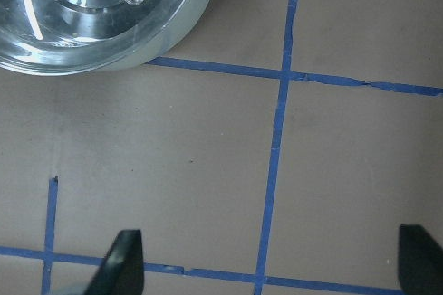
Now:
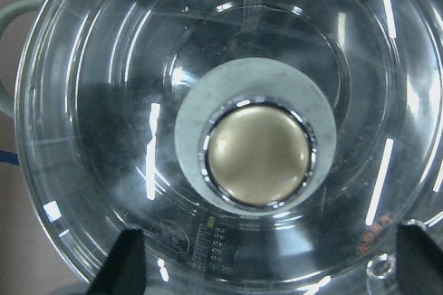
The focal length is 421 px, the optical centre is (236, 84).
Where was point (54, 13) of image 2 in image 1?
out of view
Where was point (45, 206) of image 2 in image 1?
out of view
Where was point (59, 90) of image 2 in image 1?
out of view
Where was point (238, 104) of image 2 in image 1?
out of view
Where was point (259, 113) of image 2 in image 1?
out of view
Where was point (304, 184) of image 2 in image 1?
out of view
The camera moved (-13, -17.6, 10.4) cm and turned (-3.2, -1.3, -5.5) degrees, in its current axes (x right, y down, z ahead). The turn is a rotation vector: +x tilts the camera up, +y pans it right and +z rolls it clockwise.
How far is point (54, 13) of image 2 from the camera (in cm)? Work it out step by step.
Match in image 1: out of view, so can't triangulate
Estimated depth ≈ 21.1 cm
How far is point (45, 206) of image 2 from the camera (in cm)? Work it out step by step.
Match in image 1: out of view, so can't triangulate
Estimated depth ≈ 21.6 cm
